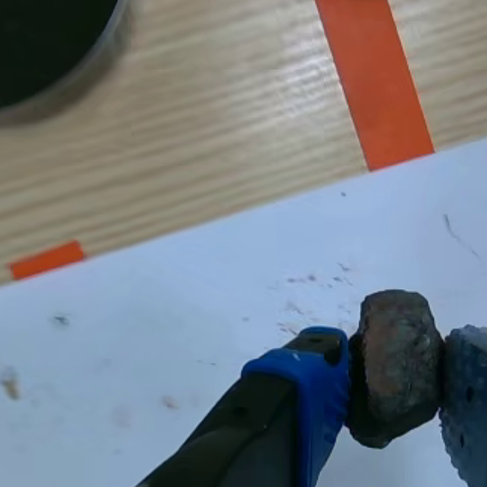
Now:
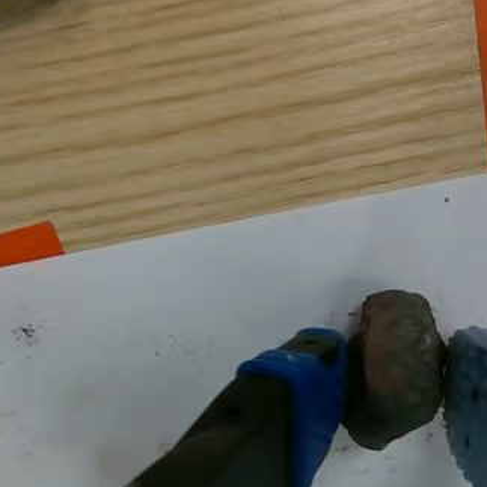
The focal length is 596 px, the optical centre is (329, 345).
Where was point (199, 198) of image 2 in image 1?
[177, 212]
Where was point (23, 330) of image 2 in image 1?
[58, 319]
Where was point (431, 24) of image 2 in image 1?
[313, 89]
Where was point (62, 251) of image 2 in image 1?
[84, 258]
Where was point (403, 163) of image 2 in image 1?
[310, 174]
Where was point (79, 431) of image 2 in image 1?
[101, 395]
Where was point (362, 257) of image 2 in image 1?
[293, 238]
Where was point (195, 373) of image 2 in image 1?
[185, 337]
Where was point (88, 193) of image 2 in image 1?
[102, 217]
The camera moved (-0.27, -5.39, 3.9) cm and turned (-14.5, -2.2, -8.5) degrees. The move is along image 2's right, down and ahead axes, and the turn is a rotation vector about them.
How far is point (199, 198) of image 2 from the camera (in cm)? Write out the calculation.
In image 1: (177, 212)
Lens distortion: small
With the camera's turn undone = (177, 212) rotated by (14.5, 2.2, 8.5) degrees = (222, 21)
Parallax in y = 21 - 198 = -177 px
Pixels from centre = 21 - 345 = -324 px
Depth = (focal length * move down - pixels from centre * move ahead) / parallax = (596 * (-5.39) - (-324) * 3.9) / (-177) = (-3212.44 - (-1263.6)) / (-177) = -1948.84 / (-177) = 11.0 cm
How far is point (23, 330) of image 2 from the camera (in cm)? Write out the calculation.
In image 1: (58, 319)
Lens distortion: small
With the camera's turn undone = (58, 319) rotated by (14.5, 2.2, 8.5) degrees = (90, 125)
Parallax in y = 125 - 330 = -205 px
Pixels from centre = 125 - 345 = -220 px
Depth = (focal length * move down - pixels from centre * move ahead) / parallax = (596 * (-5.39) - (-220) * 3.9) / (-205) = (-3212.44 - (-858)) / (-205) = -2354.44 / (-205) = 11.5 cm
